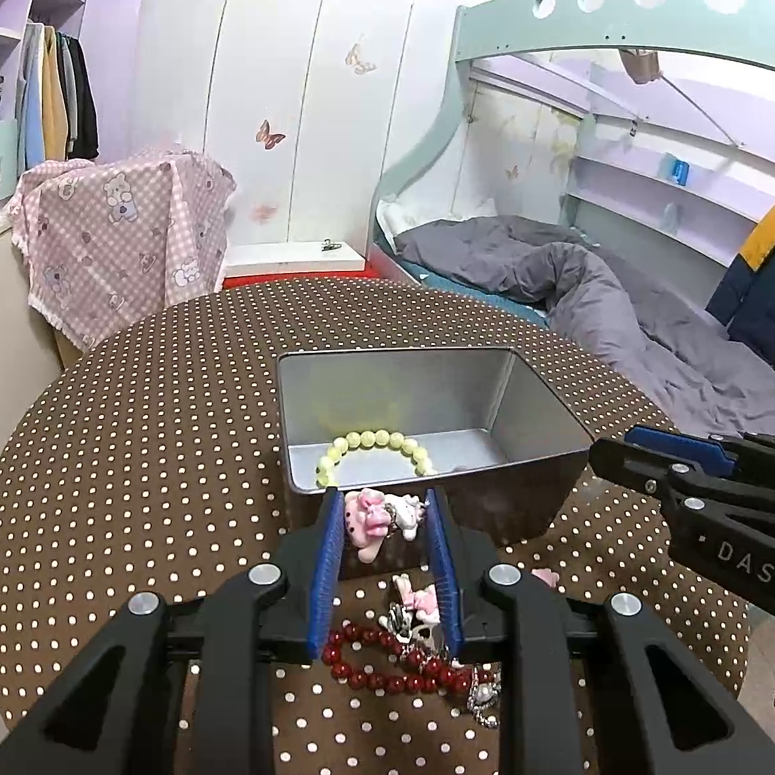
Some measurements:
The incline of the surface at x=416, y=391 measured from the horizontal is 88 degrees.
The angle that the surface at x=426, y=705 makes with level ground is 0 degrees.
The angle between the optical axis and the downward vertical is 55 degrees.
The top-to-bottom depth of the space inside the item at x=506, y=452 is 6.1cm.
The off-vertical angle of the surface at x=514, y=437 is 2 degrees.
